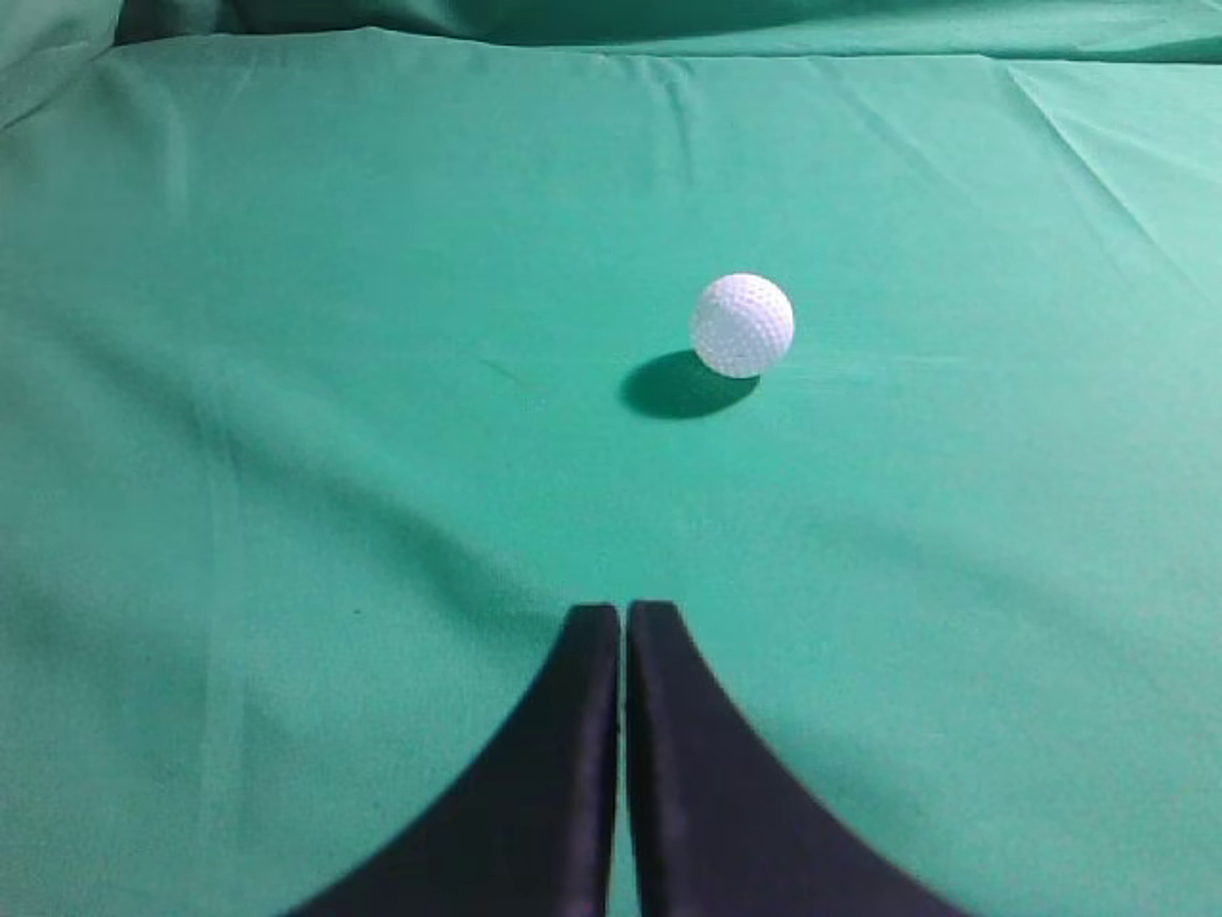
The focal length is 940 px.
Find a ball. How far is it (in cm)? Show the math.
Location: (739, 323)
Edge pixels: (743, 274), (743, 379)
Size in pixels = 379 - 274 = 105 px
True size ≈ 3.6 cm
Depth = focal length * true size / size in pixels = 940 * 3.6 / 105 = 32.2 cm
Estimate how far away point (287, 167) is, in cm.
42.9
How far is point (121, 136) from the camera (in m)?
0.442
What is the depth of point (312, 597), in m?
0.263
